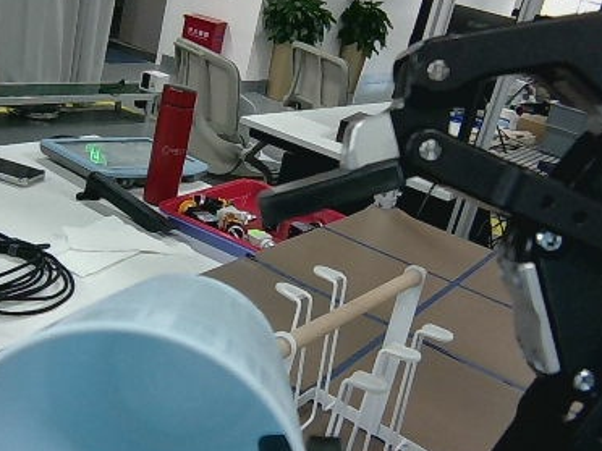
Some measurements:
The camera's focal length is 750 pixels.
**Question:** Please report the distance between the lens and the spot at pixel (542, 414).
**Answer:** It's about 7.9 inches away.

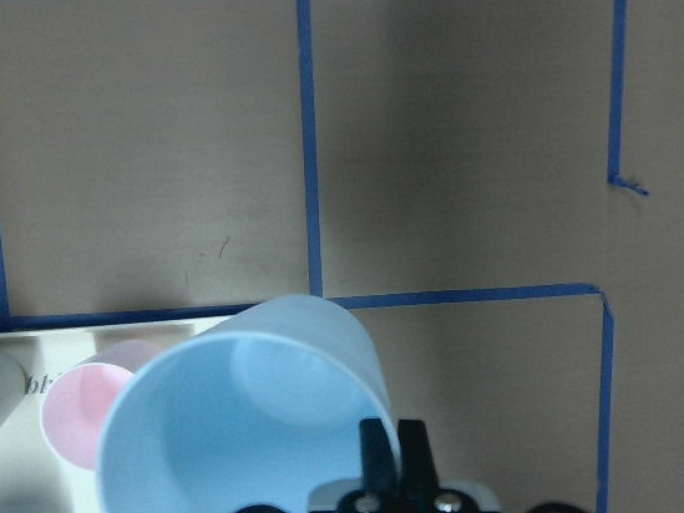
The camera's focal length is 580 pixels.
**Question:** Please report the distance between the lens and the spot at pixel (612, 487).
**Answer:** It's about 19.6 inches away.

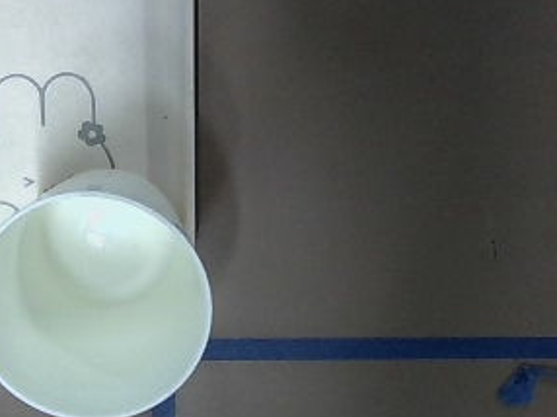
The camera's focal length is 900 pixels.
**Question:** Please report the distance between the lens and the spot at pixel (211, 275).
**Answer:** It's about 14.8 inches away.

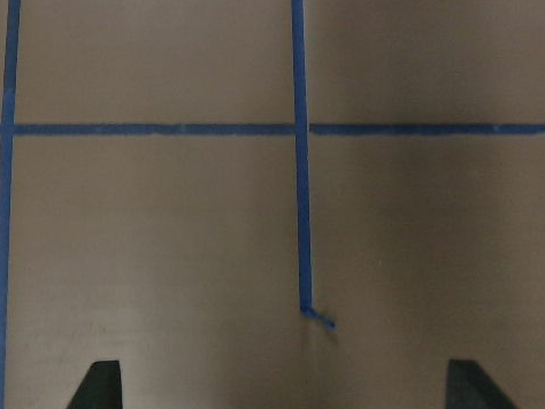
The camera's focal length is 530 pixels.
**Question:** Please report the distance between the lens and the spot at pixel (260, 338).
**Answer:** It's about 16.9 inches away.

